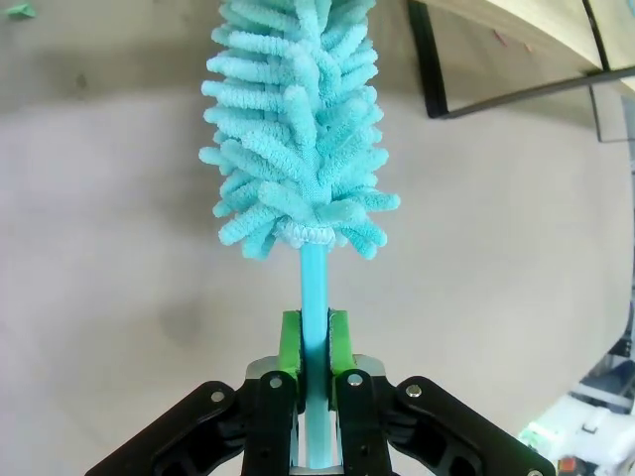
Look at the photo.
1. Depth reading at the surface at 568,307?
around 41.5 centimetres
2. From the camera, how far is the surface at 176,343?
around 21.1 centimetres
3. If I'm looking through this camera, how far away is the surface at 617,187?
around 49.7 centimetres
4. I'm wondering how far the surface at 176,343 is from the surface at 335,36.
around 19.4 centimetres
